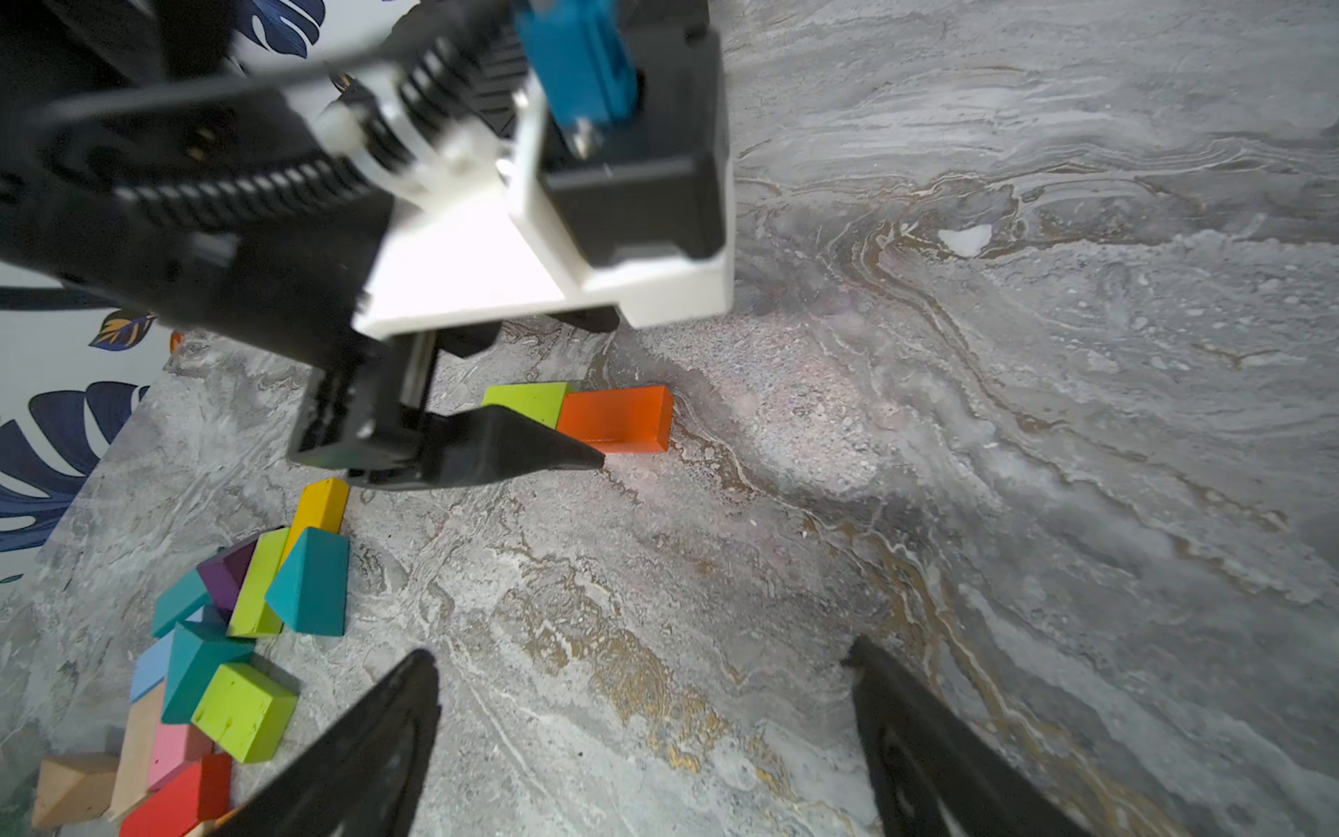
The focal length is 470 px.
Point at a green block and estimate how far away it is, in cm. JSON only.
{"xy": [253, 617], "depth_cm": 28.7}
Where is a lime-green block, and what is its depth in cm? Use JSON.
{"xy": [244, 710], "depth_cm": 25.6}
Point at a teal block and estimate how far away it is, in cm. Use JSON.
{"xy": [309, 588], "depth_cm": 26.5}
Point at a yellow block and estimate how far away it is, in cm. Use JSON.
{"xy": [323, 501], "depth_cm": 31.0}
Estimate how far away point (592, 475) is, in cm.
25.0
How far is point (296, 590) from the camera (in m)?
0.26
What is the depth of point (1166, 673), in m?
0.14
